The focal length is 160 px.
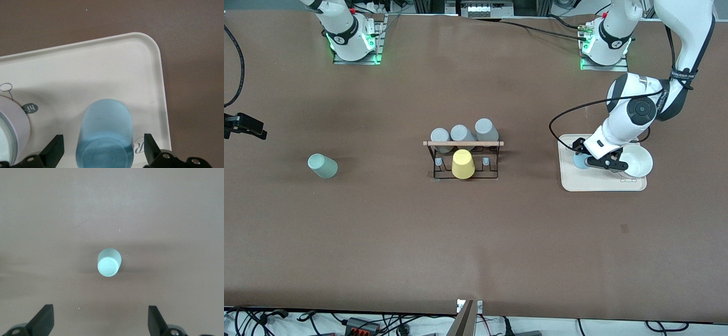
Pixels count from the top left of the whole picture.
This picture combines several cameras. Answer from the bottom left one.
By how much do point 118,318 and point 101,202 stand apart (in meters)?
0.386

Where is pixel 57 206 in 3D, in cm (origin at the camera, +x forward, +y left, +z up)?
(48.6, 16.6, 13.9)

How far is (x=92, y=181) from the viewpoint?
468 mm

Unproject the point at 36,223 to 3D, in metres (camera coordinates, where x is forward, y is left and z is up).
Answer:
(0.498, 0.235, 0.088)

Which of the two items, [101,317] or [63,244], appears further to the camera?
[101,317]

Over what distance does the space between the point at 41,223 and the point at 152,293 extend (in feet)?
1.374

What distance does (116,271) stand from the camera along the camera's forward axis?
1.430 feet

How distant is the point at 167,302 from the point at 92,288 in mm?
255

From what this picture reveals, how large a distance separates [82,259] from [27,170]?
0.308 metres

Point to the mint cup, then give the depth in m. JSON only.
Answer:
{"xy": [108, 263], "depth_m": 0.429}

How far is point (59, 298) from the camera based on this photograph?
1.794 ft

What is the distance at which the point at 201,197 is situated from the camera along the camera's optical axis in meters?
0.466

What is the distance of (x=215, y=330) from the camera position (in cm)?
55.0

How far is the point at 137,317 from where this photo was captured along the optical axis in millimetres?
551

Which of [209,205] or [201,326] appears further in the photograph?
[201,326]

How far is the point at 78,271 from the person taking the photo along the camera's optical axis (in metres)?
0.525

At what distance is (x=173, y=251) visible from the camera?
501mm

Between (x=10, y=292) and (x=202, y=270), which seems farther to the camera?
(x=10, y=292)
